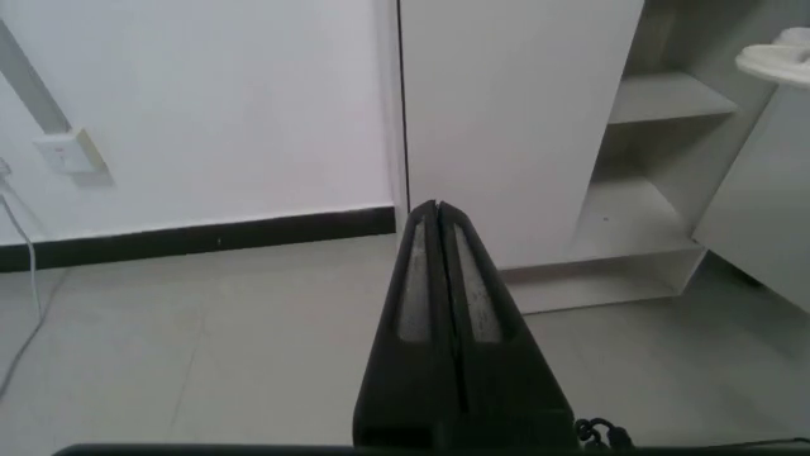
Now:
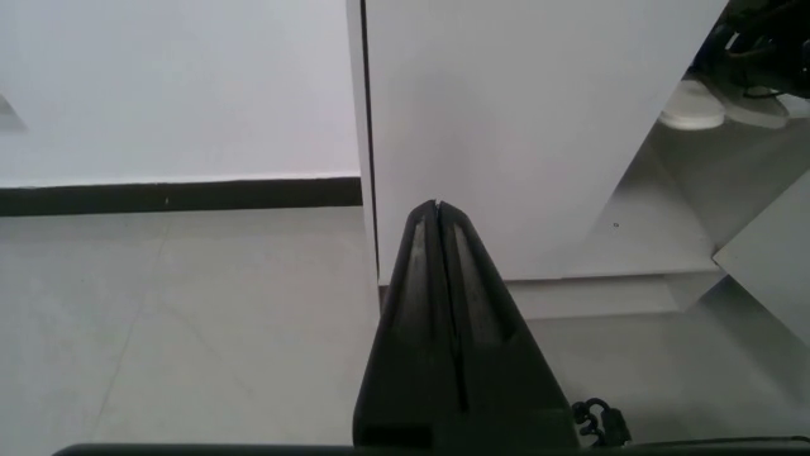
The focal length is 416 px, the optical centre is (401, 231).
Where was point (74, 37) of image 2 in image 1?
[162, 107]
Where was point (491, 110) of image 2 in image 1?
[492, 114]
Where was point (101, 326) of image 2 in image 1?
[171, 346]
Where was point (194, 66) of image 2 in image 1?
[251, 122]
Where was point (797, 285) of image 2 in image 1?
[756, 241]
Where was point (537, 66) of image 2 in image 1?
[520, 79]
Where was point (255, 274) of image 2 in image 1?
[300, 294]
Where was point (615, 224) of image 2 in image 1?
[604, 218]
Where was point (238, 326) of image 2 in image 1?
[290, 337]
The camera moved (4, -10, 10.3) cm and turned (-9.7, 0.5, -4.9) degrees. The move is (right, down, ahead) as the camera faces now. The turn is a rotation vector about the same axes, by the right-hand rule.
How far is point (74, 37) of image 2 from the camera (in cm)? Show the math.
In image 1: (162, 107)
Lens distortion: small
Corrected for the turn = (162, 107) rotated by (9.7, -0.5, 4.9) degrees = (155, 2)
Disparity in x = 155 − 74 = 81 px
Pixels from centre = 155 − 401 = -246 px
Depth = (focal length × move right − pixels from centre × move ahead) / disparity = (416 × 4 − (-246) × 10.3) / 81 = (1664 − (-2533.8)) / 81 = 4197.8 / 81 = 51.8 cm
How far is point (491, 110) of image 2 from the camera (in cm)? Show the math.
In image 1: (492, 114)
Lens distortion: small
Corrected for the turn = (492, 114) rotated by (9.7, -0.5, 4.9) degrees = (507, 43)
Disparity in y = 43 − 110 = -67 px
Pixels from centre = 43 − 231 = -188 px
Depth = (focal length × move down − pixels from centre × move ahead) / disparity = (416 × (-10) − (-188) × 10.3) / (-67) = (-4160 − (-1936.4)) / (-67) = -2223.6 / (-67) = 33.2 cm
